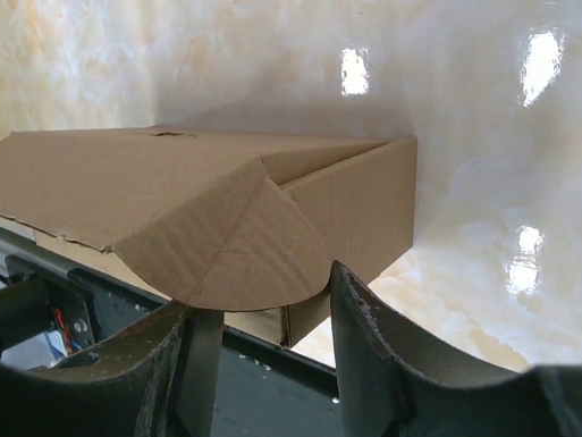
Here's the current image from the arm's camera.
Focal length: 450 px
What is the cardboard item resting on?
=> A glossy, marbled surface
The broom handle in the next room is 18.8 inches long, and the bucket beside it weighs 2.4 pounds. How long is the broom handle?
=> The broom handle is 18.8 inches long.
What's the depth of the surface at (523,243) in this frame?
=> Around 6.8 inches.
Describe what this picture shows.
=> A black gripper is at an open brown cardboard box with its flap raised, on a shiny, pale marbled surface.
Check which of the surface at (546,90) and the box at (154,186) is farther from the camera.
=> The surface at (546,90).
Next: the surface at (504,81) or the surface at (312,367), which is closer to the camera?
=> The surface at (504,81).
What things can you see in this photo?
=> A brown cardboard box, two black gripper fingers, a shiny cream-coloured surface and a dark bar with some wires near it.
